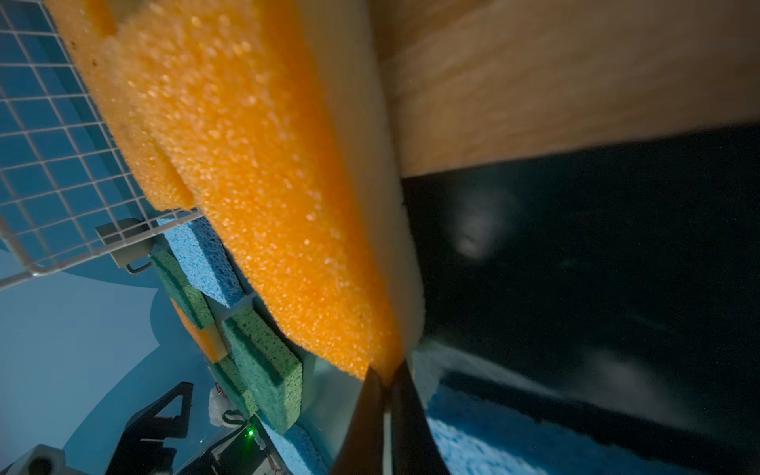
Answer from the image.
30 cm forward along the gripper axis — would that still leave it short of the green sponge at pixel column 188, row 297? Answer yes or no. No.
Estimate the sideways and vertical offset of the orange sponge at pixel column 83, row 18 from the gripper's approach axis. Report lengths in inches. left 4.1, up 4.2
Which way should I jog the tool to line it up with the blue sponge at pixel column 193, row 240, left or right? left
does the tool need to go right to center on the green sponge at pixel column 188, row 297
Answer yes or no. No.
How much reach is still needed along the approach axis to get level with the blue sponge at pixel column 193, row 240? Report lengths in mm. 108
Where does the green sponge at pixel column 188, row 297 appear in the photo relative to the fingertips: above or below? Above.
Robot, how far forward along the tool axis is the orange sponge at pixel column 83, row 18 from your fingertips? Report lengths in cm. 5.0
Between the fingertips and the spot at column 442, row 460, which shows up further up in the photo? The fingertips.
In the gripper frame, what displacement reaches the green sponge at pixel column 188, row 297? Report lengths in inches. left 9.5, down 5.3, forward 7.6
